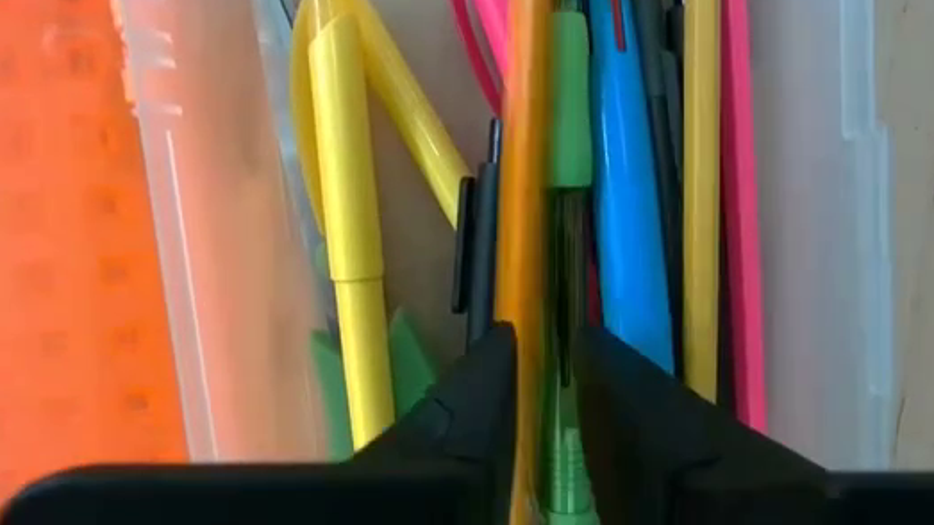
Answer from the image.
**side-to-side offset of the orange lid at x=33, y=195 from fingertips
Report lengths in m.**
left by 0.122 metres

**In the gripper's own coordinates, how far up or down is the orange lid at x=33, y=195 from its approach axis in m?**
up by 0.022 metres

**Along the direction of approach, how far does the orange lid at x=33, y=195 lie ahead of the tips in m?**
0.036 metres

